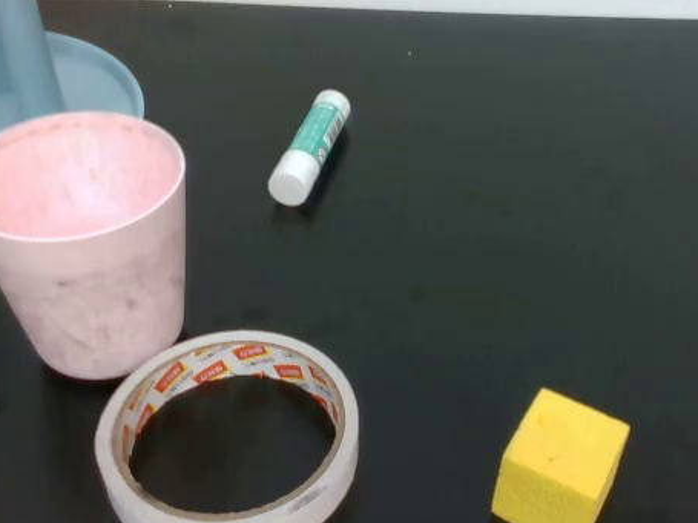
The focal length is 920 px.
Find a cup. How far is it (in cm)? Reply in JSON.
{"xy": [82, 240], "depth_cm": 31.1}
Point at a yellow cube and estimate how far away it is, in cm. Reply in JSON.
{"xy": [560, 470], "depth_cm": 30.4}
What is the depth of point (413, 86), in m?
0.534
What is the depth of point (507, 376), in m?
0.378
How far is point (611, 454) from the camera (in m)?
0.310
